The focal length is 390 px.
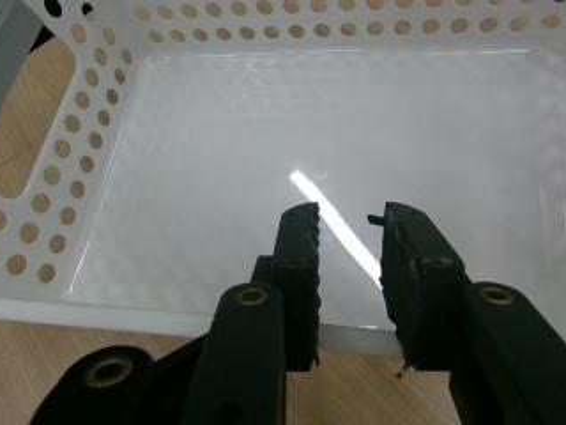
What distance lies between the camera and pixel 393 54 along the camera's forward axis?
0.211 metres

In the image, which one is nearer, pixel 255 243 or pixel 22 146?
pixel 255 243

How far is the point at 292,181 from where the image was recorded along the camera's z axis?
0.642 ft

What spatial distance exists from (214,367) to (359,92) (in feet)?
0.595

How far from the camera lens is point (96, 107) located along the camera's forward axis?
0.732 ft

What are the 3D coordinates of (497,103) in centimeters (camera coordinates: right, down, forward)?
(10.9, -5.5, 18.5)

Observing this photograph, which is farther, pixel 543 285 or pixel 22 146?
pixel 22 146

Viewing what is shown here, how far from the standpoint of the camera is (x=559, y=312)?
0.468 ft

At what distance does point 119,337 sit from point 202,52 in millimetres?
168

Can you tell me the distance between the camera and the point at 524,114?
0.592 feet

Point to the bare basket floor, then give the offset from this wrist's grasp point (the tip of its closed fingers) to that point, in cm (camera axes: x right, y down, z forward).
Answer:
(211, 160), offset (-5.8, -3.5, 10.1)

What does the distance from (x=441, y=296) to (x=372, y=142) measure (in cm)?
13.5

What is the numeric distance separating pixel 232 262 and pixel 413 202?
90 mm

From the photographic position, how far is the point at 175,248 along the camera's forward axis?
0.197 metres

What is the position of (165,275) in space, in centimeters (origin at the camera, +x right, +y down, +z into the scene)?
(-5.6, 3.1, 19.3)

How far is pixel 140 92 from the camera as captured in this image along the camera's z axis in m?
0.242

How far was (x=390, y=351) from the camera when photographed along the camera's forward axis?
0.078m
